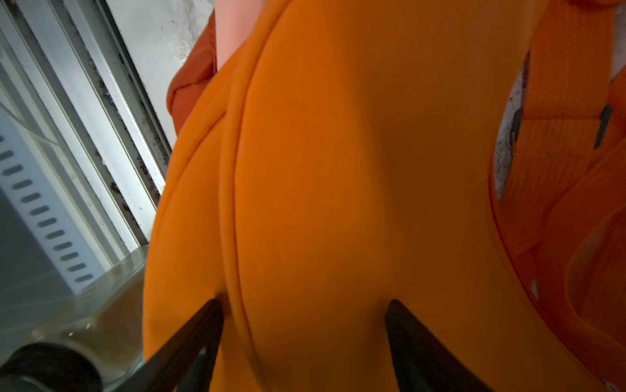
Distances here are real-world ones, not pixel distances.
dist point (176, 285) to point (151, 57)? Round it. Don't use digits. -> six inches
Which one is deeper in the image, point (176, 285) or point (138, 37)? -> point (138, 37)
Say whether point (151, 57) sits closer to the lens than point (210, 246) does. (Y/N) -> N
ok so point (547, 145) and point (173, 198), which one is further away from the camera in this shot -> point (547, 145)
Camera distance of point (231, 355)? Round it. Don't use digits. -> three inches
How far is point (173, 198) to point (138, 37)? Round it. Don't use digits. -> six inches
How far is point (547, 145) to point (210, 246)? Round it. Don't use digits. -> nine inches
